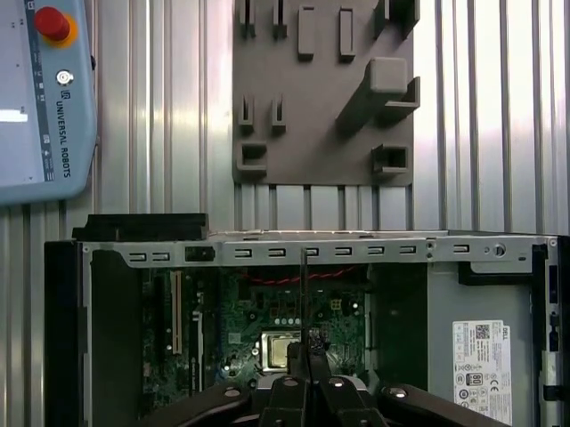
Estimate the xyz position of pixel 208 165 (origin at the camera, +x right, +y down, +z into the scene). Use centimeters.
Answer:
(-8.7, -6.0, 40.0)

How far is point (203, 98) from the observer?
1.316 feet

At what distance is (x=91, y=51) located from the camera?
0.397 meters

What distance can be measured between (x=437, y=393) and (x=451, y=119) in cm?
30.4

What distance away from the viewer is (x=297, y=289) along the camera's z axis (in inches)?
15.21

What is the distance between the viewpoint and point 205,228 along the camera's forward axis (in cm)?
25.9

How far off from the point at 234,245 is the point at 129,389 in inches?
8.31

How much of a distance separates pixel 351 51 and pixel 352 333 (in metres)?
0.315

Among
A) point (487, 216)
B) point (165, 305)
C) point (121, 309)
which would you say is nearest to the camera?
point (121, 309)

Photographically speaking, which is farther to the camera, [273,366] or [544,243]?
[273,366]

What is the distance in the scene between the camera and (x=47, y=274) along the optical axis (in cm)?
22.5

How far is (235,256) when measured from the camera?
0.230m

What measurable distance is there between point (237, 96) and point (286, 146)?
79 millimetres

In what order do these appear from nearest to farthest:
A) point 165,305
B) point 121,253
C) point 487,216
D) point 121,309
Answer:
point 121,253 → point 121,309 → point 165,305 → point 487,216

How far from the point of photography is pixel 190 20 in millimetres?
402

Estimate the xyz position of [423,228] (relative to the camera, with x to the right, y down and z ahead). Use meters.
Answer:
(0.161, 0.013, 0.409)

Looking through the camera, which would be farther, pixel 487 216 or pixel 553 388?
pixel 487 216

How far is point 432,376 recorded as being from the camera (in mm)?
250

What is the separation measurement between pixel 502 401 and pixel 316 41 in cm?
38.6

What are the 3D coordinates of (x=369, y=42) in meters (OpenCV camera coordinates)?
(0.097, -0.203, 0.404)

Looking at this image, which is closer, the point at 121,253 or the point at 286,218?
the point at 121,253

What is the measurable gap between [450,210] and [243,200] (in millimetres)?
241

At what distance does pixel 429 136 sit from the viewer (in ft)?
1.350
